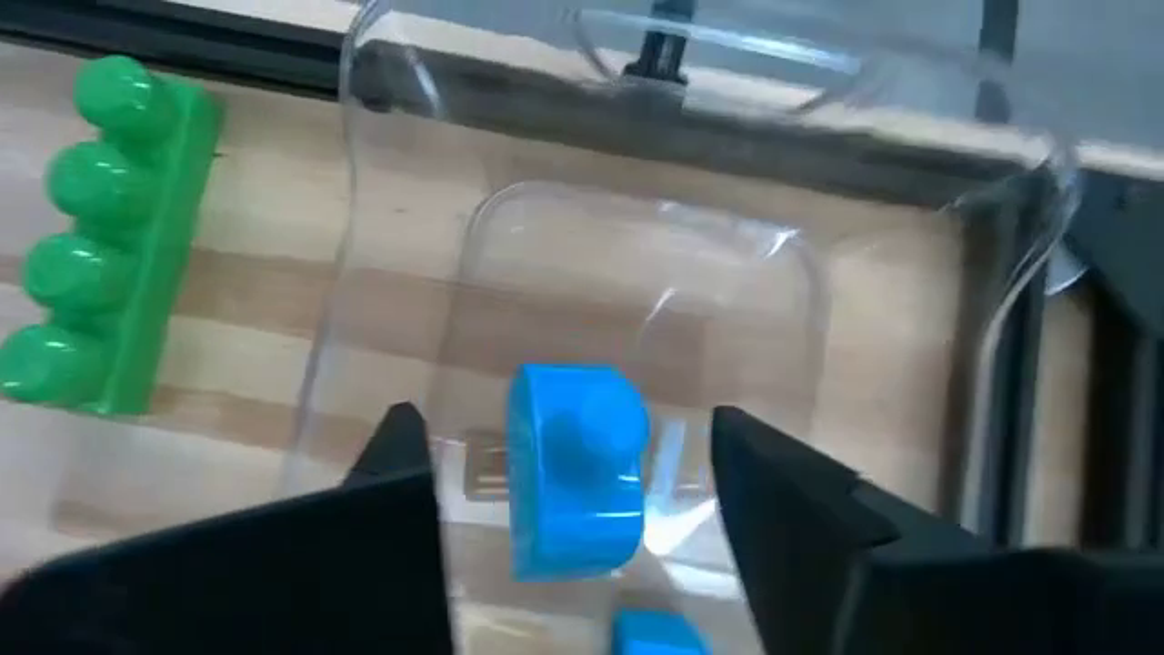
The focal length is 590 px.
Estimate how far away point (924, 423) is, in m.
0.23
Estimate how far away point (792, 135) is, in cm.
22.2
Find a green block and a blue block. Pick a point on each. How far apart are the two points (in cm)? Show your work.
Green block: at (128, 179), depth ≈ 20.1 cm
Blue block: at (575, 421), depth ≈ 15.7 cm
Offset in the image plane ≈ 17.3 cm
Depth offset = 20.1 - 15.7 = 4.4 cm
Distance = √(offset in the image plane² + depth offset²) = √(17.3² + 4.4²) = 17.9 cm
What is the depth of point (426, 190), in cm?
23.7
